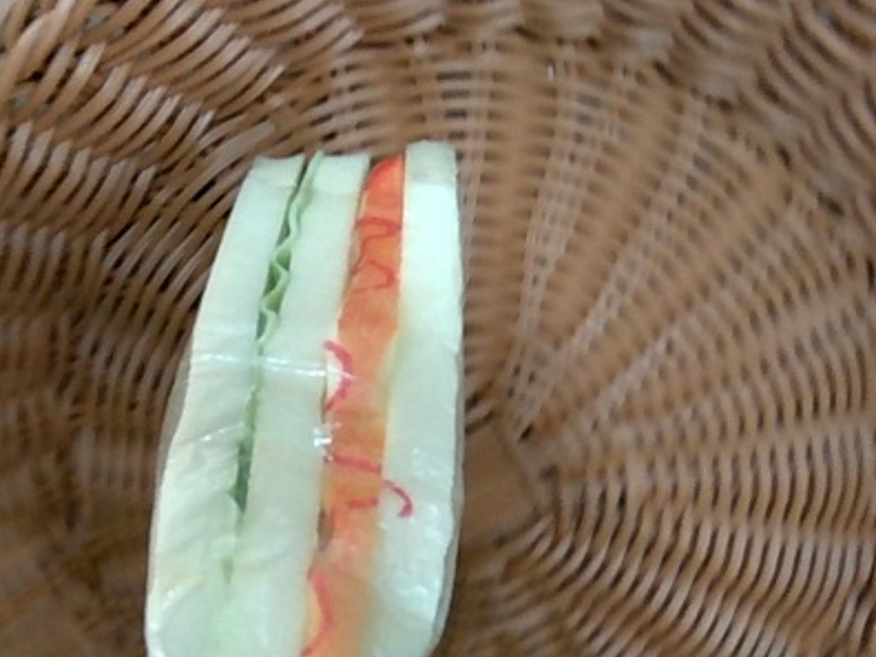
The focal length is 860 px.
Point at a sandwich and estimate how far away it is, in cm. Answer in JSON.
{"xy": [308, 525], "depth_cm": 13.7}
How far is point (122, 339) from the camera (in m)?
0.227
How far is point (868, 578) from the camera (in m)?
0.224
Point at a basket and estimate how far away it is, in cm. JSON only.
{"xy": [706, 301], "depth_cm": 21.0}
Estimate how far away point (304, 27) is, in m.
0.194
